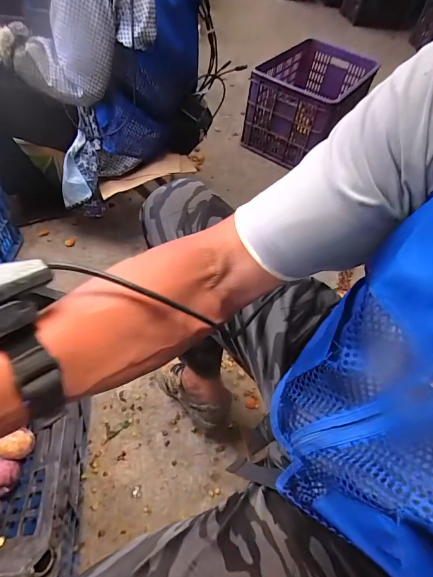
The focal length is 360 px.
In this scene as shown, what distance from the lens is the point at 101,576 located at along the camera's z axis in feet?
0.926

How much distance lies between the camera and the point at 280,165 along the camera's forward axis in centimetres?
158.4

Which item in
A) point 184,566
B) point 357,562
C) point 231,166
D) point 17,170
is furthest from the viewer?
point 231,166

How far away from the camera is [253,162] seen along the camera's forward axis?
1615 mm

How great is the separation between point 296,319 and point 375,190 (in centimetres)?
26.7

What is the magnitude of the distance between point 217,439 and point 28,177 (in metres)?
0.922

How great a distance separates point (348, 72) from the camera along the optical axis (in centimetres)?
171.6

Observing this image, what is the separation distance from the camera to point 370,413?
0.297 m

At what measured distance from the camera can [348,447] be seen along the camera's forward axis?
12.02 inches

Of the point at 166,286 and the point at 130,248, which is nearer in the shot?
the point at 166,286

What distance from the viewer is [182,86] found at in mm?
944

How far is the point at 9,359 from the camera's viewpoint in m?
0.204

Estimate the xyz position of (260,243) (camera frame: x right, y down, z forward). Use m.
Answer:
(0.033, -0.034, 0.271)

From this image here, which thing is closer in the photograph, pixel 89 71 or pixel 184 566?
pixel 184 566

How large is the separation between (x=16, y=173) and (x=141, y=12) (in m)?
0.565

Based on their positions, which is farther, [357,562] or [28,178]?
[28,178]

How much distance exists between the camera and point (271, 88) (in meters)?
1.444

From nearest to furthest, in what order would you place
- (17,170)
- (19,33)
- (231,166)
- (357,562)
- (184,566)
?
(184,566) < (357,562) < (19,33) < (17,170) < (231,166)

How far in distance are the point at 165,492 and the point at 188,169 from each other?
0.825m

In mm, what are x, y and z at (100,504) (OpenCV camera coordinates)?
(-228, 423, 696)

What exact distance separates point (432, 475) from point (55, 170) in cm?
119.8

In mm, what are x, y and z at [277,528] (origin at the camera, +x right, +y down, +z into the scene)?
(61, 239, 355)

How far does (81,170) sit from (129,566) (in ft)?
2.841
